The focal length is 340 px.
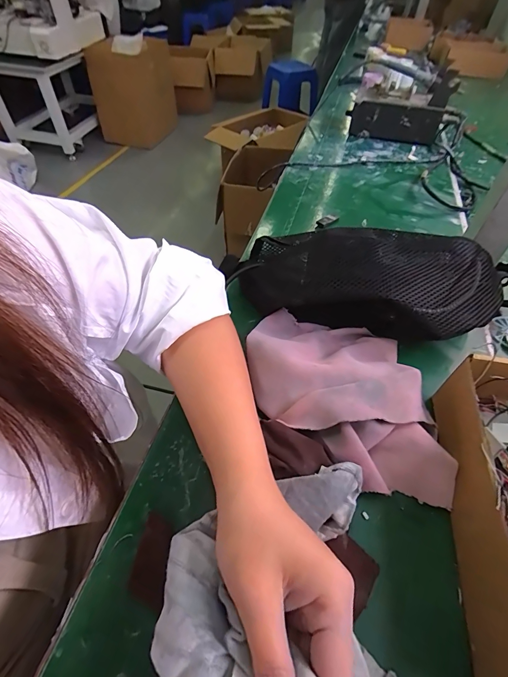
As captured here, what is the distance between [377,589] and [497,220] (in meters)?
0.383

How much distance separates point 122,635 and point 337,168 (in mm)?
712

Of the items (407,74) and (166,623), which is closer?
(166,623)

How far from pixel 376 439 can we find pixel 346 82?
1208 millimetres

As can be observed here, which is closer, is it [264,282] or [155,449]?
[155,449]

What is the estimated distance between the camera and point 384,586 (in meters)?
0.231

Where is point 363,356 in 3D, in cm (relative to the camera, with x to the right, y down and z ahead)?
(10.5, 1.7, 32.0)

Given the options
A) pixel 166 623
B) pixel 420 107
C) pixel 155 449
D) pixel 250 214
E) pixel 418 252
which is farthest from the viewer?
pixel 250 214

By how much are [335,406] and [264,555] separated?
0.121 m

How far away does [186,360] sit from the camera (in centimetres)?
27.2

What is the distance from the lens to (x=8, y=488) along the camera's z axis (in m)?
0.193

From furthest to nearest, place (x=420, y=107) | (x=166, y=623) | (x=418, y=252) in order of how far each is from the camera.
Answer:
1. (x=420, y=107)
2. (x=418, y=252)
3. (x=166, y=623)

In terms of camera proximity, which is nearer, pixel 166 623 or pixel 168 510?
pixel 166 623

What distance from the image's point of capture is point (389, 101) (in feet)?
2.310

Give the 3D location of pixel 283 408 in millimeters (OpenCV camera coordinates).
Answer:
(25, 60, 286)

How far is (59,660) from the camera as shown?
202 mm

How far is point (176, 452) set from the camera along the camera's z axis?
0.925 feet

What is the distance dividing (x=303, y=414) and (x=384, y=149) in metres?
0.674

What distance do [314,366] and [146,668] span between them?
0.748 feet

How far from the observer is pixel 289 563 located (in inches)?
6.68

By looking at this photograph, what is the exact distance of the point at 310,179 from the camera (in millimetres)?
609

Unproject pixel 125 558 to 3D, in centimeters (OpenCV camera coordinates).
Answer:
(-9.0, 15.4, 23.4)

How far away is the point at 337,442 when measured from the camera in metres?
0.259
